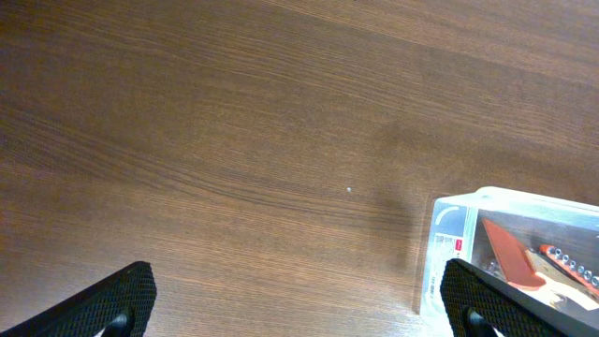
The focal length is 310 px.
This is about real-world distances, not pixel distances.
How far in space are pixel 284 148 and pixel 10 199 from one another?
1.078ft

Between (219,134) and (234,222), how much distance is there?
114mm

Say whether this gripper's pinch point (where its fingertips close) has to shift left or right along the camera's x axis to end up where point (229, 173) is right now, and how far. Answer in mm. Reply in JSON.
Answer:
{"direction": "left", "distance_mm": 90}

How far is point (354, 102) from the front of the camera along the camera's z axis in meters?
0.42

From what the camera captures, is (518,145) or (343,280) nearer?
(343,280)

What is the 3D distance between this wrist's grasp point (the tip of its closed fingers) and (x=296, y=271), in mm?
303

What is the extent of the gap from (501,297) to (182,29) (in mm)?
444

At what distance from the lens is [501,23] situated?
0.46m

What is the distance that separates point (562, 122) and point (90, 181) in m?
0.66

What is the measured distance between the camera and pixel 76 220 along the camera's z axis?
0.36 m

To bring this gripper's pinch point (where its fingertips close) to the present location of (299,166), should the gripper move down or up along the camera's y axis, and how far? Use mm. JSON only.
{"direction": "up", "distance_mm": 38}

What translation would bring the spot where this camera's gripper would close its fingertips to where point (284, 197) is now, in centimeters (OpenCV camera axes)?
(-2.1, 0.3, 29.6)

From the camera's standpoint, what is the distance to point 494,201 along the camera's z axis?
1.295 feet

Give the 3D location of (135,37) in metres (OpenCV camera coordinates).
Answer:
(-0.216, -0.171, 0.392)

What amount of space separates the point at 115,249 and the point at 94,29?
28.1 cm

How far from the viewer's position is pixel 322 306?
0.38 m

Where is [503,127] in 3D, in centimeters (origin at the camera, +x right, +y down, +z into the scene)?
(29.4, -6.0, 43.9)

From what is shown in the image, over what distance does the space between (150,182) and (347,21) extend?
1.128 ft

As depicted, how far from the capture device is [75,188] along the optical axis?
0.36 metres

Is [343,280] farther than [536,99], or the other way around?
[536,99]

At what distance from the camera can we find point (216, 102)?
39.4 centimetres

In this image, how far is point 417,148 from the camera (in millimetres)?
420

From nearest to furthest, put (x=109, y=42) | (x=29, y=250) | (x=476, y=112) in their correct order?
(x=29, y=250) < (x=109, y=42) < (x=476, y=112)

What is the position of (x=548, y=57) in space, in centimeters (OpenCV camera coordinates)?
(38.0, -17.2, 46.2)

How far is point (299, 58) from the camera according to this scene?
41.5cm

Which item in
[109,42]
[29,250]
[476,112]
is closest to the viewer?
[29,250]

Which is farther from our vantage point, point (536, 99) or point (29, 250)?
point (536, 99)
